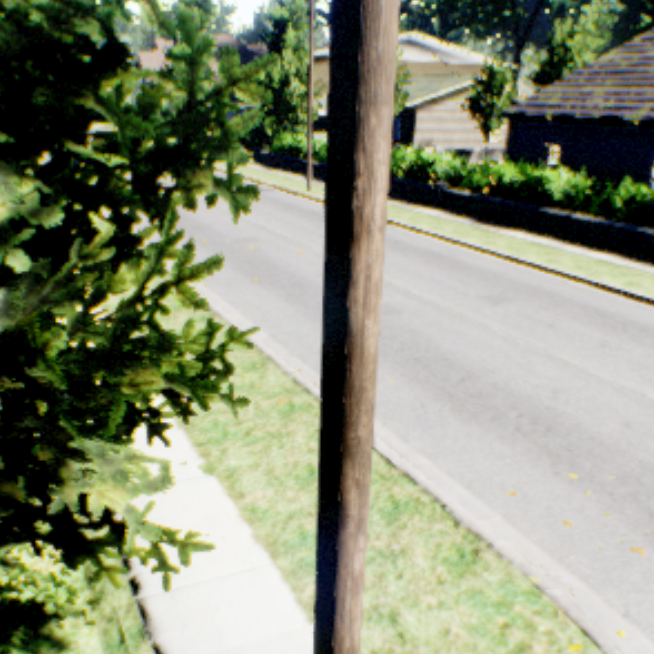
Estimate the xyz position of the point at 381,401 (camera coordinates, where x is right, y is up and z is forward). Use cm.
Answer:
(75, -108, 986)

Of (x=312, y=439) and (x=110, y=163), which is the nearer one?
(x=110, y=163)

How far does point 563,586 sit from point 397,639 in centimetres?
176

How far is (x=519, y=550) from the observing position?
255 inches

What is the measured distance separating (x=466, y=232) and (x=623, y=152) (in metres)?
5.95

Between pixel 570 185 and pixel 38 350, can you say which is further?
pixel 570 185

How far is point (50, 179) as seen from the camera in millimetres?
4209

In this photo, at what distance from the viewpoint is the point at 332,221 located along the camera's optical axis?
2.52m

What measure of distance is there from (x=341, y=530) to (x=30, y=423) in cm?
173

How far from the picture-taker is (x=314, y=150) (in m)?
39.5

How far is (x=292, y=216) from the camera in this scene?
84.5ft

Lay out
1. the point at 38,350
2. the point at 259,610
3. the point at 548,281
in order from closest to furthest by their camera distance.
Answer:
the point at 38,350 → the point at 259,610 → the point at 548,281

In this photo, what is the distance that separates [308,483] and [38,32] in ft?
17.1

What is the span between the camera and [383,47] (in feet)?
7.71

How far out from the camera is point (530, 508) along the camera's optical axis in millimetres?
7207

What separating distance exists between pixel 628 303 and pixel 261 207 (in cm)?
1560

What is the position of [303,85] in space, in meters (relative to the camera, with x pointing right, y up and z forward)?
(-1.41, 13.85, 44.24)

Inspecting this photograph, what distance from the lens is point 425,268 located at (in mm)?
18257

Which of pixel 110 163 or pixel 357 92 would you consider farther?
pixel 110 163

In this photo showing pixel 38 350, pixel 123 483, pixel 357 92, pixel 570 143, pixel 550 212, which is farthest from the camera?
pixel 570 143

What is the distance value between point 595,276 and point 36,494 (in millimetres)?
15429

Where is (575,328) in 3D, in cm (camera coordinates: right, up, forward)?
(465, -9, 1352)

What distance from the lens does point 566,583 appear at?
5986mm
